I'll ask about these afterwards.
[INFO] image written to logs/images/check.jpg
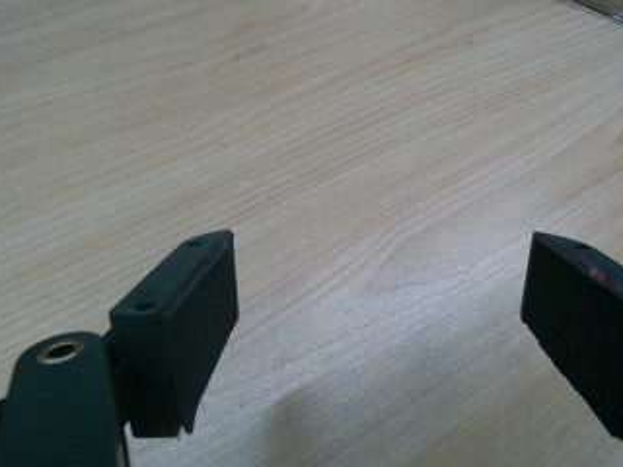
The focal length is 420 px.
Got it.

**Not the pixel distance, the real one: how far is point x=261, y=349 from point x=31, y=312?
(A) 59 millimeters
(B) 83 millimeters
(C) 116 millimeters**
(B) 83 millimeters

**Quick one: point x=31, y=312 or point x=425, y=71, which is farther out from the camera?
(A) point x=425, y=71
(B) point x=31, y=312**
(A) point x=425, y=71

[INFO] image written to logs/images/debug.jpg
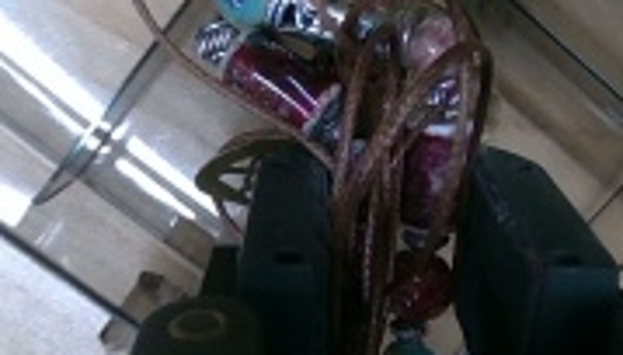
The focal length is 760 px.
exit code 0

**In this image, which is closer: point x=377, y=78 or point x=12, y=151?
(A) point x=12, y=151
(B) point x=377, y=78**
(B) point x=377, y=78

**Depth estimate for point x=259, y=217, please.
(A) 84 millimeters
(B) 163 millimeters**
(A) 84 millimeters

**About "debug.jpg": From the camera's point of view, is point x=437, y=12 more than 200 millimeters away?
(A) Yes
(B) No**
(B) No

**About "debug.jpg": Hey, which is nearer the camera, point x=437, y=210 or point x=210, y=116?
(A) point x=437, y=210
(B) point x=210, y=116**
(A) point x=437, y=210

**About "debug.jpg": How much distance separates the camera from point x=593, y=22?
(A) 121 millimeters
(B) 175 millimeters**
(A) 121 millimeters

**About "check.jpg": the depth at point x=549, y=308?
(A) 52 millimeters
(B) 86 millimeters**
(B) 86 millimeters

